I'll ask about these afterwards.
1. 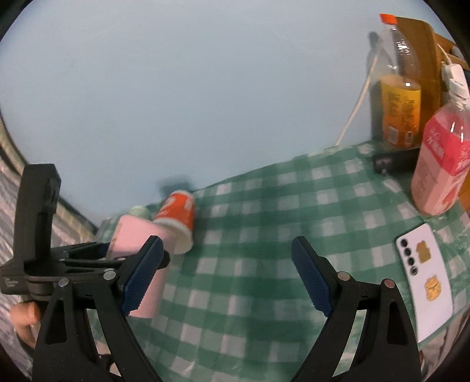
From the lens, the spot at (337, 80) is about 0.236 meters away.
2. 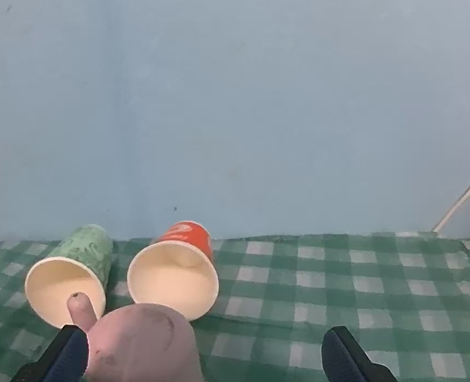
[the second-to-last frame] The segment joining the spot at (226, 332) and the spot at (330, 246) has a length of 0.187 meters.
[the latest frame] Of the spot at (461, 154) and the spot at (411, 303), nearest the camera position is the spot at (411, 303).
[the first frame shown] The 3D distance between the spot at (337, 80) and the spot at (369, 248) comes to 0.281 meters.
